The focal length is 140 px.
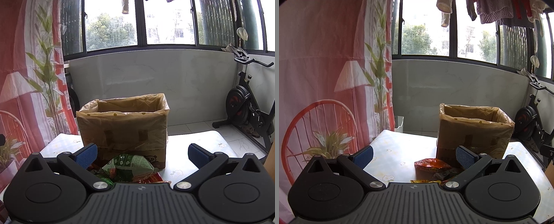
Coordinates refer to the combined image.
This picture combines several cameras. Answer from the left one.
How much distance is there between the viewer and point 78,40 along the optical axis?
1.60 metres

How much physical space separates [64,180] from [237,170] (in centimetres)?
9.0

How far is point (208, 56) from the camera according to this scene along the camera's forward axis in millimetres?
1559

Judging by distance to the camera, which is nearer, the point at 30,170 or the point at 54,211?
the point at 54,211

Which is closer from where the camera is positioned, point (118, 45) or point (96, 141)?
point (96, 141)

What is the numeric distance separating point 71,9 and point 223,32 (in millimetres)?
2233

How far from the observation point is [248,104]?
1231 mm

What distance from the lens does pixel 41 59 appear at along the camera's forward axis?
66.5cm

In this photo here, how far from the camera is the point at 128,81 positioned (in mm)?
1643

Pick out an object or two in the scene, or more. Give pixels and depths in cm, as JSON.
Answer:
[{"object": "box", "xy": [124, 130], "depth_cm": 43.7}, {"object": "green-and-white packet", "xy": [131, 166], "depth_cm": 36.7}, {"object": "exercise bike", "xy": [251, 106], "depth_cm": 103.0}]

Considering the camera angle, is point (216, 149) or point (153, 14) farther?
point (153, 14)

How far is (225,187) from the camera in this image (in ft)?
0.16

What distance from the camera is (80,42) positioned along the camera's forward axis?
5.256 feet

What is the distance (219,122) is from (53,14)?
210.2 cm

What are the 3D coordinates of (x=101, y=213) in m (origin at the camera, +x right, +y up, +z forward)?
(-0.013, -0.036, 0.040)

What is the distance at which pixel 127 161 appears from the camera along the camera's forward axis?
1.266ft

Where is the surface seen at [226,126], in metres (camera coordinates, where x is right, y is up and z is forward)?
(1.192, -0.200, 1.656)

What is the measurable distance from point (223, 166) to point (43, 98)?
0.90 meters
